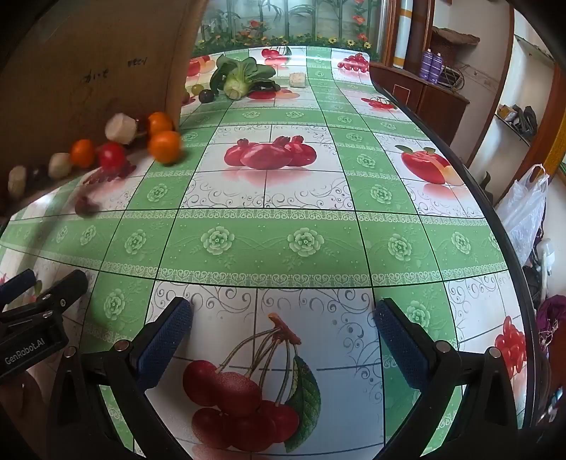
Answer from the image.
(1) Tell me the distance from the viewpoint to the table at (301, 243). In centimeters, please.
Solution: 13.7 centimeters
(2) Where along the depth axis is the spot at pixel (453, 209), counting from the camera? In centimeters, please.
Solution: 15.8 centimeters
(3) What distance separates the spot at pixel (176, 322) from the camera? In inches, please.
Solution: 3.5 inches
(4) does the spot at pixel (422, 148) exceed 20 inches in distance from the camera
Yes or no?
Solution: no
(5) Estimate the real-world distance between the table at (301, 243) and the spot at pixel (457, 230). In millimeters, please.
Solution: 142 millimeters
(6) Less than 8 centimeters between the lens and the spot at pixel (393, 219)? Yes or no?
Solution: no
